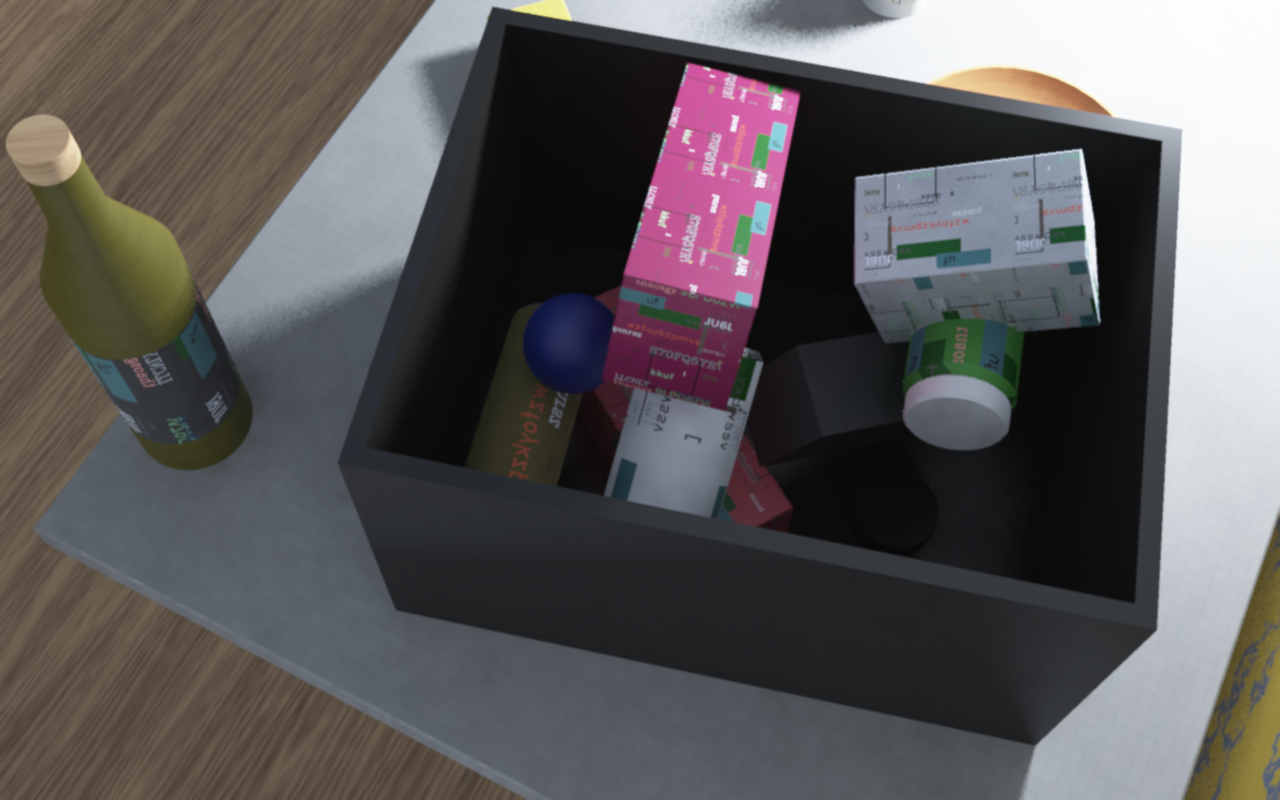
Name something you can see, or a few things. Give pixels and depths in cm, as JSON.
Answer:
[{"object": "ball", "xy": [568, 343], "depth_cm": 80.0}]

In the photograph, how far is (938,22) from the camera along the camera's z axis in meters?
1.140

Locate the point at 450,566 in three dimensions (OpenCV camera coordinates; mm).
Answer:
(-106, 93, 818)

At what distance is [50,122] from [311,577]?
0.335 meters

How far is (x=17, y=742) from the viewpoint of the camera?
60.68 inches

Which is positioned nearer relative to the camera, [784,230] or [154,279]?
[154,279]

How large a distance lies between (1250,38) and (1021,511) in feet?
1.515

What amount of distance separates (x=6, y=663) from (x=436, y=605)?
2.973 ft

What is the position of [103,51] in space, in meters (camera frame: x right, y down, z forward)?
(-0.722, -0.469, 1.966)

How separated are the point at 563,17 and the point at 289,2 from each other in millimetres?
1053

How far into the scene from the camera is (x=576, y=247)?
3.396 ft

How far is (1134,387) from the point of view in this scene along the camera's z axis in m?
0.772

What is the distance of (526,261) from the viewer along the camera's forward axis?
40.51 inches

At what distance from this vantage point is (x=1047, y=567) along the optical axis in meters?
0.895

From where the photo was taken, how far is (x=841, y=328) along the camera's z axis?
100.9 centimetres

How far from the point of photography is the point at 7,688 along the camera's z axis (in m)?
1.567

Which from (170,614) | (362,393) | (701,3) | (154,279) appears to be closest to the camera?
(362,393)

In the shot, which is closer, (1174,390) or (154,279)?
(154,279)
